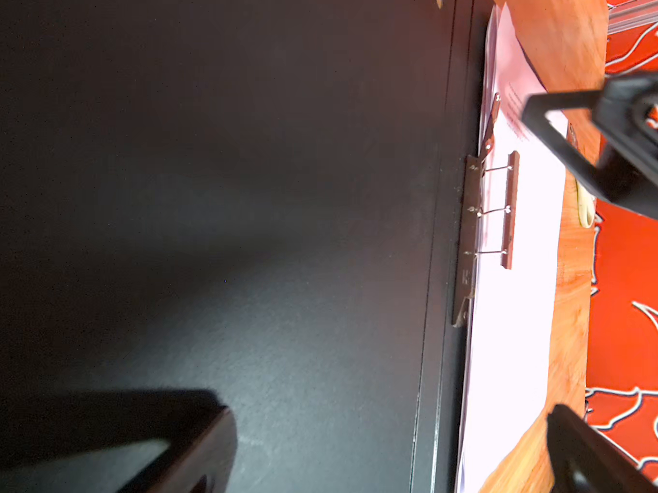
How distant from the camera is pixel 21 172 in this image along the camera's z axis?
0.236 feet

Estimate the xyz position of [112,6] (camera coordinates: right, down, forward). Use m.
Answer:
(-0.046, -0.049, 0.078)

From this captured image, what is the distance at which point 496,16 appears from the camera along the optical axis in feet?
0.639

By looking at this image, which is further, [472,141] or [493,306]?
[493,306]

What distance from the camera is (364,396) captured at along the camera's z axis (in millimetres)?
141

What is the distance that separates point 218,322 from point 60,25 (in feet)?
0.228

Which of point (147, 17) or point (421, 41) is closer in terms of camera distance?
point (147, 17)

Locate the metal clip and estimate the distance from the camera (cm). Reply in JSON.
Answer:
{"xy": [512, 218], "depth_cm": 22.4}

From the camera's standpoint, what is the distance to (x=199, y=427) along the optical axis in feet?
0.292

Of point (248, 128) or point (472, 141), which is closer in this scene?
point (248, 128)

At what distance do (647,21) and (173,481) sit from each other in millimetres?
881

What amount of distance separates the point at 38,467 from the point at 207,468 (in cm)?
3.1

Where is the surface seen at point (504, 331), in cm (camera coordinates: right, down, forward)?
(14.4, 6.5, 24.7)

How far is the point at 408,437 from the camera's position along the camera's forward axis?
165mm

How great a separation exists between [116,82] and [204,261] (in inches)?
1.67

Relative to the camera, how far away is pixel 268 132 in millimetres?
102

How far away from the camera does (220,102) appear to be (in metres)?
0.093

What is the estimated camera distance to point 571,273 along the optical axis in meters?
0.410
